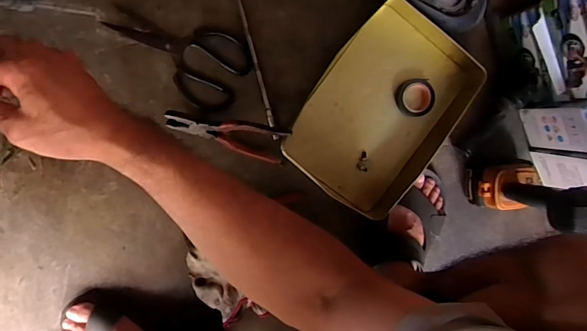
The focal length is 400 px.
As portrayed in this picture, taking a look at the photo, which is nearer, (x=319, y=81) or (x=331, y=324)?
(x=331, y=324)

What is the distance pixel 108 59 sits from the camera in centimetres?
62.0

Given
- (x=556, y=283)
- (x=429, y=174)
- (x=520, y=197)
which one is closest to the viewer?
(x=556, y=283)

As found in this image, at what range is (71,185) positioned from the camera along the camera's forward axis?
2.082 ft

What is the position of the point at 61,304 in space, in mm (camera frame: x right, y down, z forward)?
(-366, 219, 657)

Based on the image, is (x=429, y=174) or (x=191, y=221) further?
(x=429, y=174)

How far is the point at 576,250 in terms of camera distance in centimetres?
28.9

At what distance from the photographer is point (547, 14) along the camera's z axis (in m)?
0.574

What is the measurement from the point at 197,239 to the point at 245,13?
0.393 m

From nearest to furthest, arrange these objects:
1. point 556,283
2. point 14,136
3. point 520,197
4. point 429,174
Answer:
point 556,283 < point 14,136 < point 520,197 < point 429,174

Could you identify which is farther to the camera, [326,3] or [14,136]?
[326,3]

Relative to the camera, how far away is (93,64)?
61.9 centimetres

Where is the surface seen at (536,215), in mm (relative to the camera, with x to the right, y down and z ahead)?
(441, 90, 706)

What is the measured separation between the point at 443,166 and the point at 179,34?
497 mm

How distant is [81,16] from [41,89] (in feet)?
1.165

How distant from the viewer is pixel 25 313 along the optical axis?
2.156ft

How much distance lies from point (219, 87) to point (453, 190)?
44.7 centimetres

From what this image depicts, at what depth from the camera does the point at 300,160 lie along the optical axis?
0.669m

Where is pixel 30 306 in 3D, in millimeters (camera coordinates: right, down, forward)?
(-411, 220, 655)

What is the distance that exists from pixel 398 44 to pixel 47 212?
0.620 meters

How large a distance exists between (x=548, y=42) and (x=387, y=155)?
0.301 m

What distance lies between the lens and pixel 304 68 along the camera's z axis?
2.121ft

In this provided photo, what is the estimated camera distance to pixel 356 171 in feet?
2.242
